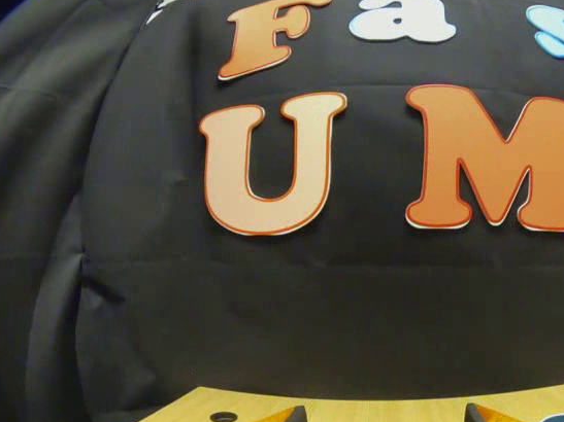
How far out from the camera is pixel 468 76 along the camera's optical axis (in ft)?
1.801

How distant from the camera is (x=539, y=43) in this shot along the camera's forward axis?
1.709 ft

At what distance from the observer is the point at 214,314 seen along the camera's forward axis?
66.5 cm

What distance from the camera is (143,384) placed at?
664 millimetres

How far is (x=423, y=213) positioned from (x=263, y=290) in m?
0.350

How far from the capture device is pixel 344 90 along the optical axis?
61.7cm

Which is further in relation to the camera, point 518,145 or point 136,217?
point 136,217

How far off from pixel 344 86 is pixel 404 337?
57.1 cm

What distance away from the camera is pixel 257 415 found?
19.47 inches

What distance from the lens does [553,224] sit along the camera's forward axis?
0.480 m

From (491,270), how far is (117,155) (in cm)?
85.8

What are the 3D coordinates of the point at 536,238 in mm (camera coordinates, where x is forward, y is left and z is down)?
(488, -477, 42)

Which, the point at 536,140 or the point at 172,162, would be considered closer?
the point at 536,140

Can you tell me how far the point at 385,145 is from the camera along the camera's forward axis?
58.8cm

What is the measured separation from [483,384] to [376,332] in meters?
0.257

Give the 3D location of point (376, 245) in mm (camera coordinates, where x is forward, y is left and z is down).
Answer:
(578, -172, 70)

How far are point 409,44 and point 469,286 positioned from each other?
0.590 m

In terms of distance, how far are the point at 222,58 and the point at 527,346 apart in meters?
0.995

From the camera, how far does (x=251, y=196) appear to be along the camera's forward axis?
0.653 metres

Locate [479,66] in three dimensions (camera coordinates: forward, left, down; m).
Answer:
(0.546, -0.373, -0.373)
